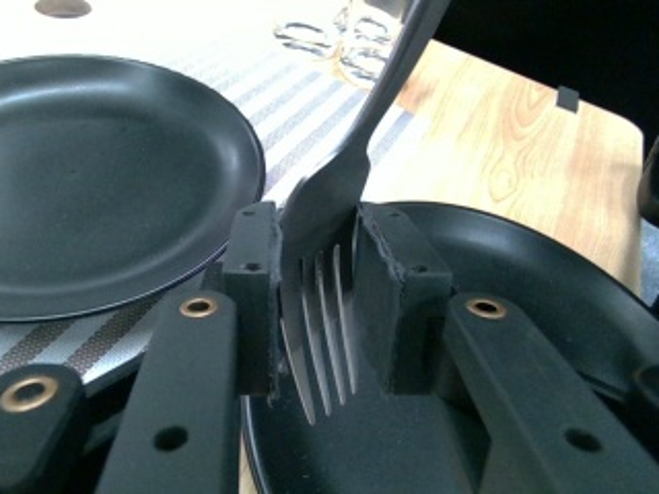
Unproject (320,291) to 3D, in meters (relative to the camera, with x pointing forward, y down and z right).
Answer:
(0.113, 0.011, -0.003)

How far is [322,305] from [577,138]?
397 mm

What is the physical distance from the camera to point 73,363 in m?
0.185

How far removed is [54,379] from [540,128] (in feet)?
1.466

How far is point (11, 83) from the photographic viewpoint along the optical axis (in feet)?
0.874

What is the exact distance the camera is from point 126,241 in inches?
8.79

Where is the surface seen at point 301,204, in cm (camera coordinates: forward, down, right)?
(9.8, -0.9, -0.6)

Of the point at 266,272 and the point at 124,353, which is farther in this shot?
the point at 124,353

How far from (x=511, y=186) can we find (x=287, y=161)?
173 mm

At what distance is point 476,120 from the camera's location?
40.6 centimetres

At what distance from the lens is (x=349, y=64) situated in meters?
0.420

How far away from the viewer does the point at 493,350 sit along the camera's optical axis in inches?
2.62

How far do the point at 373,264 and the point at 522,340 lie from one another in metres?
0.034

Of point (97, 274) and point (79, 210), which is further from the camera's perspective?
point (79, 210)

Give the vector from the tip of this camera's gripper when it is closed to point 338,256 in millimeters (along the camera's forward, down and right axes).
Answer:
(5, 0, 3)

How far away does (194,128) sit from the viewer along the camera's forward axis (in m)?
0.290

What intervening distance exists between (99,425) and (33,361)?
0.153 metres

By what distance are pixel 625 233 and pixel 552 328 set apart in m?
0.152

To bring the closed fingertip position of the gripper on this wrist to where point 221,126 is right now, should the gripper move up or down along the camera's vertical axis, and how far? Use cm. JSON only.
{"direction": "up", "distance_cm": 8.1}

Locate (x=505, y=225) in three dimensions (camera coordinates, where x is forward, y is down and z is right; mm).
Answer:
(258, -12, 97)

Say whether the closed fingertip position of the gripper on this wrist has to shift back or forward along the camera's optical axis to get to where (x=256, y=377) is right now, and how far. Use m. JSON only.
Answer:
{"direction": "back", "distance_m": 0.032}

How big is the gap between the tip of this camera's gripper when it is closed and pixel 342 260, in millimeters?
8

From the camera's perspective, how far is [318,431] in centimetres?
17.6

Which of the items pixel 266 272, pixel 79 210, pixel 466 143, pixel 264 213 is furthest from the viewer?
pixel 466 143

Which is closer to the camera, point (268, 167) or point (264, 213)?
point (264, 213)

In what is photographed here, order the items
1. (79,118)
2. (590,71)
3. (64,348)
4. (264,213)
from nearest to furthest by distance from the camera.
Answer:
(264,213) → (64,348) → (79,118) → (590,71)

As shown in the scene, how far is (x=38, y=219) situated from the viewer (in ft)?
0.720
